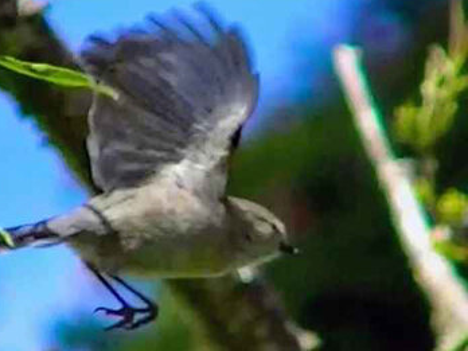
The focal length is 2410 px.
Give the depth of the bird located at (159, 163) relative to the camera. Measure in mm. Approximately 700 millimeters.
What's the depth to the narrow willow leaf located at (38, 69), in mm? About 553 millimeters from the camera.
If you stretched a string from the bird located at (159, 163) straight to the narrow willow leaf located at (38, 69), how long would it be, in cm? Just about 15.2 centimeters.
